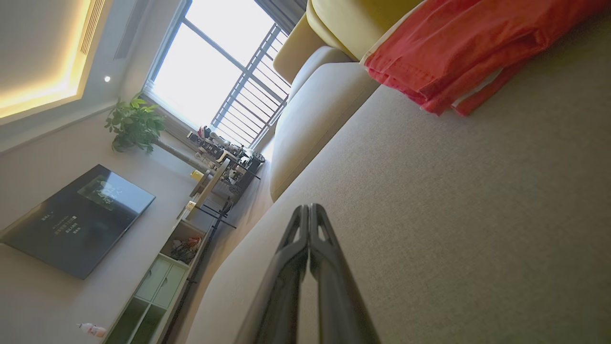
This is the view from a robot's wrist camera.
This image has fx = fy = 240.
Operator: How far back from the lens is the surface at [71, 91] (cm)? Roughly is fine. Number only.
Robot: 289
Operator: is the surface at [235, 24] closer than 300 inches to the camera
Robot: yep
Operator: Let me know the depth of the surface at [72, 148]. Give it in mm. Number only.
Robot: 2783
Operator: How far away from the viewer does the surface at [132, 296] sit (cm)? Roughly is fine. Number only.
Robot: 191
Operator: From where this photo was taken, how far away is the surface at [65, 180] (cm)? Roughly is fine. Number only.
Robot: 249
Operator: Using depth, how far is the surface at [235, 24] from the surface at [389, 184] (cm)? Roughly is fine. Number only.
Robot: 431
